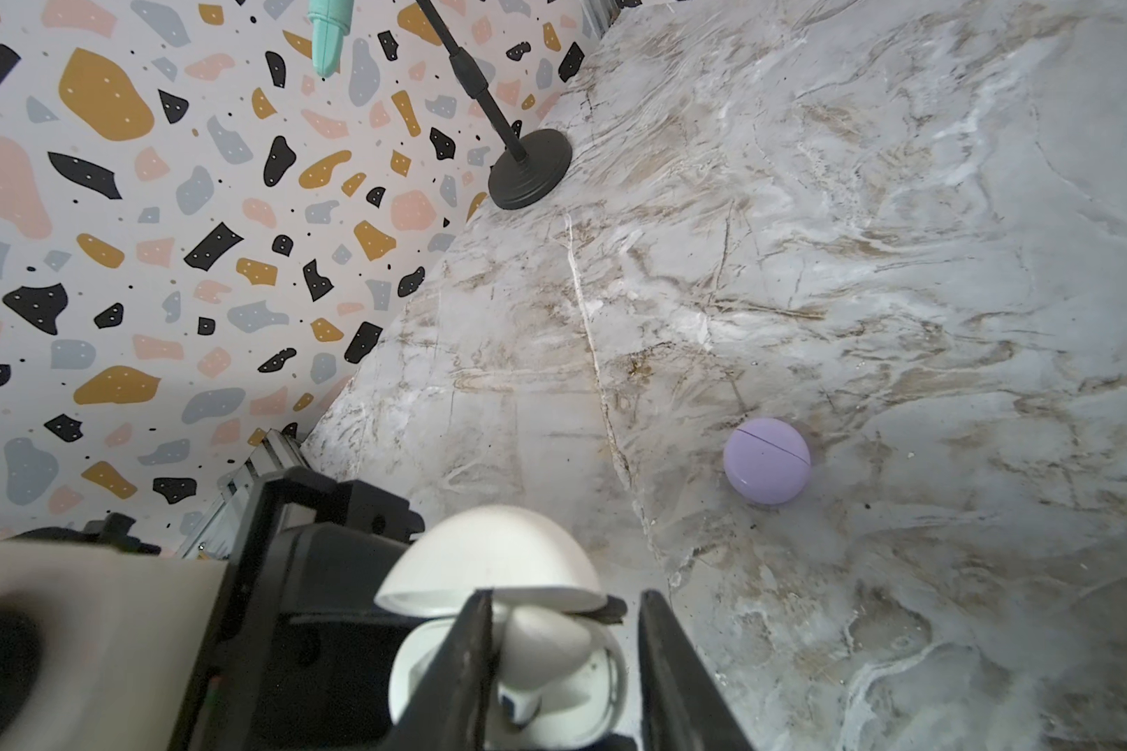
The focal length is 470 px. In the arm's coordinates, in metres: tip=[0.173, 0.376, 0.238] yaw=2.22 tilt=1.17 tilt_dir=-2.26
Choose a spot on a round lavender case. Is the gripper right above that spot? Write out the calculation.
Round lavender case: pixel (768, 463)
Spot straight below the gripper: (560, 618)
Error right in the picture: about 0.034 m
Error up in the picture: about 0.101 m
Picture right, in the arm's axes = (cos(yaw), sin(yaw)) = (cos(2.22), sin(2.22)) = (-0.605, 0.797)
Picture up, in the arm's axes = (-sin(yaw), cos(yaw)) = (-0.797, -0.605)
Move = error right * picture right + error up * picture up = 0.034 * (-0.605, 0.797) + 0.101 * (-0.797, -0.605) = (-0.101, -0.034) m
Goal = tip + move = (0.173, 0.376) + (-0.101, -0.034) = (0.072, 0.342) m
Length of the move = sqrt((-0.101)^2 + (-0.034)^2) = 0.107 m
Lined up (within 0.02 m)? 0.107 >= 0.02, so no
